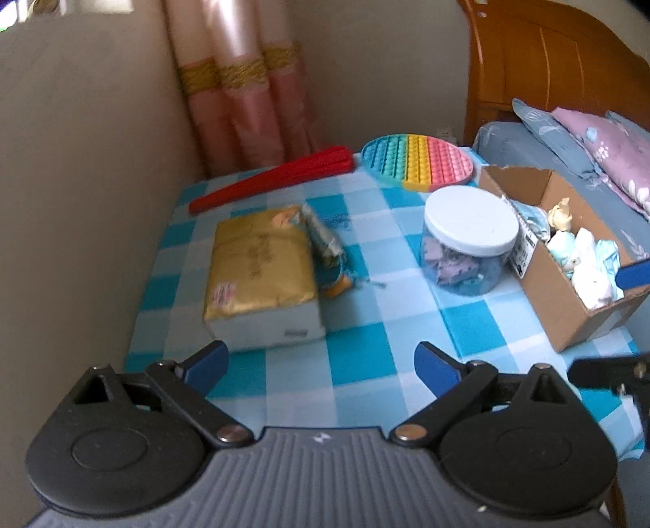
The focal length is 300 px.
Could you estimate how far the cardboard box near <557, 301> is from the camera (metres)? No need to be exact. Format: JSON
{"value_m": 0.21}
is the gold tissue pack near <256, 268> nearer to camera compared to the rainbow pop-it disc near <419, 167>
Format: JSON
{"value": true}
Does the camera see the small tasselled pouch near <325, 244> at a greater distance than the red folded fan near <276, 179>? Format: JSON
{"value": false}
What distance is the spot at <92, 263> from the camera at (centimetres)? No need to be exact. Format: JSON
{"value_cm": 24}
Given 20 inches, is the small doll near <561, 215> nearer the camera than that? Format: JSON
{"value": true}
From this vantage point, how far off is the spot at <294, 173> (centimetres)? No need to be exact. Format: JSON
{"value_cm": 46}
